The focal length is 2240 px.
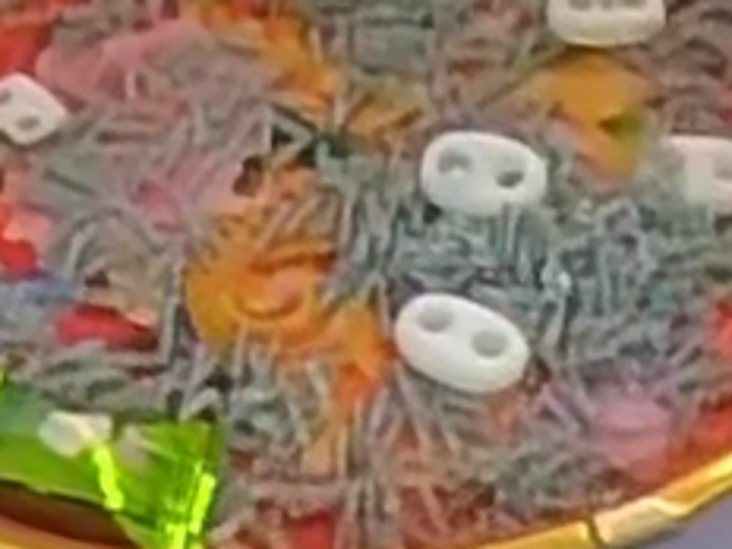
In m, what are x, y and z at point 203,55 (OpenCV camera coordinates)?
(-0.032, -0.043, 0.439)

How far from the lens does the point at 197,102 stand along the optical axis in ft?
1.41

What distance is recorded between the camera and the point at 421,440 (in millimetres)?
361

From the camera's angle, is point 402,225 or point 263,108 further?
point 263,108

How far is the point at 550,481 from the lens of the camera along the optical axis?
0.35 m

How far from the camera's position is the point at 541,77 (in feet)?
1.41

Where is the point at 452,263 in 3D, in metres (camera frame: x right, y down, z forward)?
(0.015, -0.002, 0.380)

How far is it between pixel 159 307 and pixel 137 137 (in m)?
0.05

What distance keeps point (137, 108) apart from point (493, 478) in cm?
11.7

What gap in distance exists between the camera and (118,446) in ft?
1.15

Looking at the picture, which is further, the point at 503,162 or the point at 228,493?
the point at 503,162

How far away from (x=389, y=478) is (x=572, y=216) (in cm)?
6.0

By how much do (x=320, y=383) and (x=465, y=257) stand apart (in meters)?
0.03

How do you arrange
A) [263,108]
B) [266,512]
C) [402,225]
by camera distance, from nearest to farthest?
[266,512] → [402,225] → [263,108]

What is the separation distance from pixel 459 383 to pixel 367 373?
1.7 cm

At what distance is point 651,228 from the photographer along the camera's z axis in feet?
1.25

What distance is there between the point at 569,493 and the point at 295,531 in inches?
1.68

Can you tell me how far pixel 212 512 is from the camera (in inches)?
13.81

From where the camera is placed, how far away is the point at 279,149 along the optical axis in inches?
16.46

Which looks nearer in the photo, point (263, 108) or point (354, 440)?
point (354, 440)

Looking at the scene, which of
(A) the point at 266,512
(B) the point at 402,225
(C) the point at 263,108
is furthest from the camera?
(C) the point at 263,108

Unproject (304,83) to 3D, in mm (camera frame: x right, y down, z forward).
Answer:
(-12, -37, 431)

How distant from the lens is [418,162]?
1.313 ft
